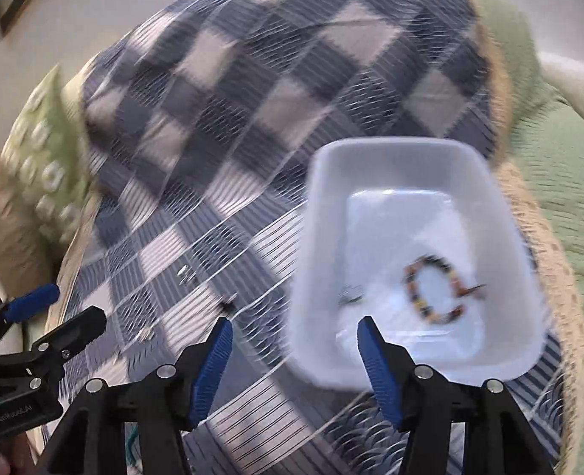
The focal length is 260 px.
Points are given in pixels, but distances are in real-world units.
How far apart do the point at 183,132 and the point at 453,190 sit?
15.43 inches

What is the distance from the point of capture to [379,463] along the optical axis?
14.5cm

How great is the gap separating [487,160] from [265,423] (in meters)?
0.403

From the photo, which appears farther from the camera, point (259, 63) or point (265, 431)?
point (259, 63)

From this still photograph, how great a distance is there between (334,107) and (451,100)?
16.4 centimetres

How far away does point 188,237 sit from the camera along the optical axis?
0.370m

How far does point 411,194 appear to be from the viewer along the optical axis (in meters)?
0.321

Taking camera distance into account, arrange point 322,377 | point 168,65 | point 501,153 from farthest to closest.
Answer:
point 168,65 → point 501,153 → point 322,377

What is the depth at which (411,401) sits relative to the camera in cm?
6.2

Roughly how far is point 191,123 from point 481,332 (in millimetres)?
446

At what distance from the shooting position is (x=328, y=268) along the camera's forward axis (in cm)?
25.0

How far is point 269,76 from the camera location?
0.295 m

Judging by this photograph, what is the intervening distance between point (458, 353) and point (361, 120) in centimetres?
28.8

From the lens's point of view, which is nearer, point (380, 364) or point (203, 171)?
point (380, 364)

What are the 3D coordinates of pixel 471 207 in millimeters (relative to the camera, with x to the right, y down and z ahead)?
(213, -39, 257)

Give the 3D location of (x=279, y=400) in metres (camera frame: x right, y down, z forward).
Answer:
(-0.011, 0.146, 0.202)

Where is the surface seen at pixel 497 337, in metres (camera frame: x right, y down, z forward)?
(0.185, 0.086, 0.168)

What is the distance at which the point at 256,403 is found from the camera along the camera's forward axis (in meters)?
0.204

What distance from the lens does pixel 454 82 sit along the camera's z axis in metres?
0.251

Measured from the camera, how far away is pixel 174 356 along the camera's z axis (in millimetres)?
250

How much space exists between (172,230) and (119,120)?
8.60 inches

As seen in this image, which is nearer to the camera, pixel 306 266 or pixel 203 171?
pixel 306 266

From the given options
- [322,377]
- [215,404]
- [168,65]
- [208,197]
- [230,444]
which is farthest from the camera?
[208,197]
